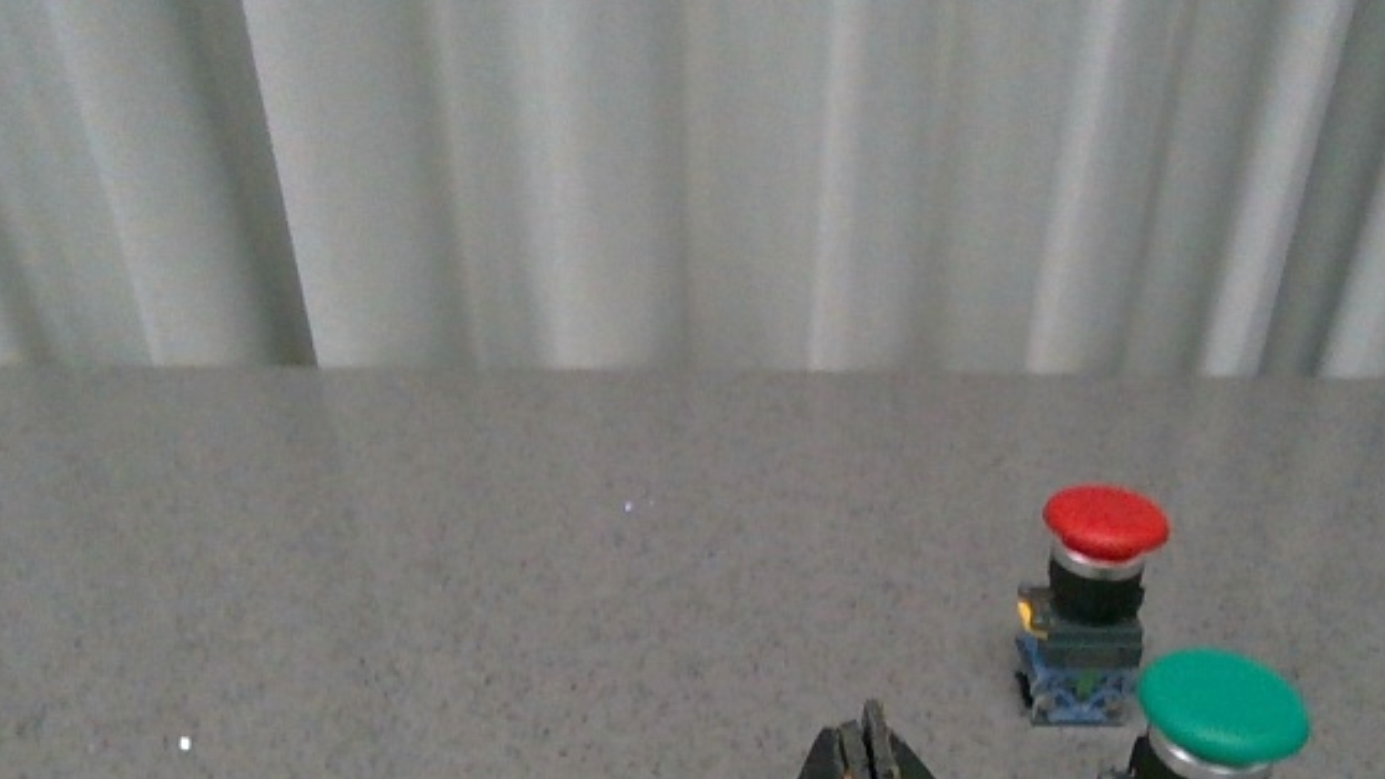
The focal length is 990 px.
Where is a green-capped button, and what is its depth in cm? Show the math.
Pixel: (1214, 700)
Edge pixels: (1142, 708), (1304, 708)
Span in pixels = 1304 - 1142 = 162 px
Physical span ≈ 3.6 cm
Distance from the camera = focal length × physical span / span in pixels = 990 × 3.6 / 162 = 22.0 cm
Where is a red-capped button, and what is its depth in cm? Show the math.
Pixel: (1105, 522)
Edge pixels: (1046, 523), (1167, 523)
Span in pixels = 1167 - 1046 = 121 px
Physical span ≈ 3.7 cm
Distance from the camera = focal length × physical span / span in pixels = 990 × 3.7 / 121 = 30.3 cm
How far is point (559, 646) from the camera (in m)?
0.383
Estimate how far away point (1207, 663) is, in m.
0.246
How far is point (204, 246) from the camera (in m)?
0.623
